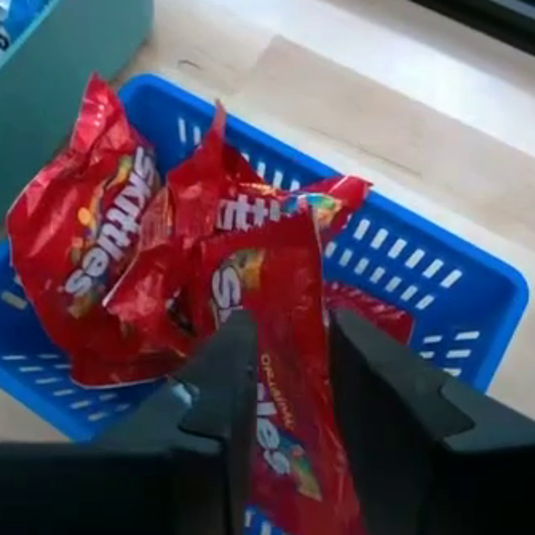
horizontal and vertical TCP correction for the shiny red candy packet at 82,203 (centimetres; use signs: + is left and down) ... (6.5, -1.2)
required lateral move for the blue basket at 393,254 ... right
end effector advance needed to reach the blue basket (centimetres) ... 7.8
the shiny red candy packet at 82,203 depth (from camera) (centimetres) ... 16.3
